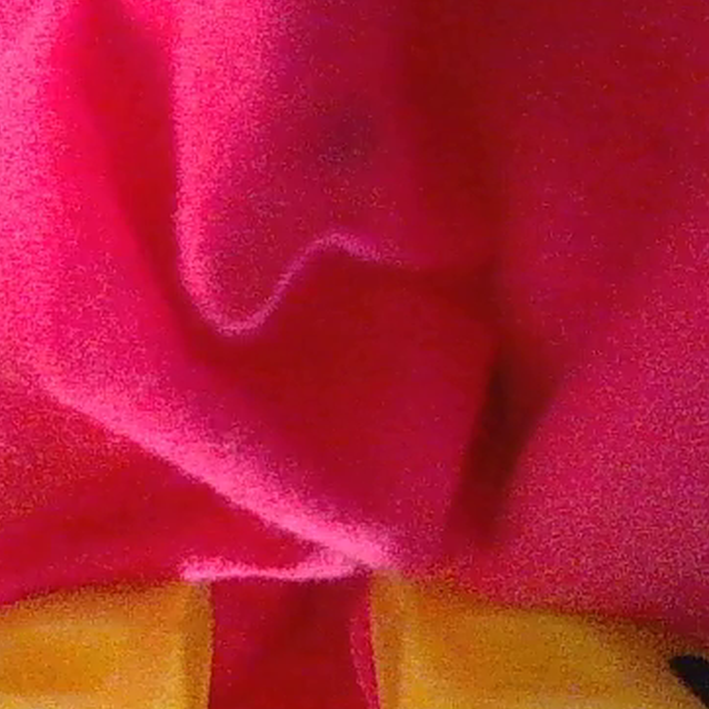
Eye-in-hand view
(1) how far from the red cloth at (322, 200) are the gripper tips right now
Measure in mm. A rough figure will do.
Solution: 50mm
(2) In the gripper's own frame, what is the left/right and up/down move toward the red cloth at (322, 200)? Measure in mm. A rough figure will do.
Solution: 5mm right, then 36mm up
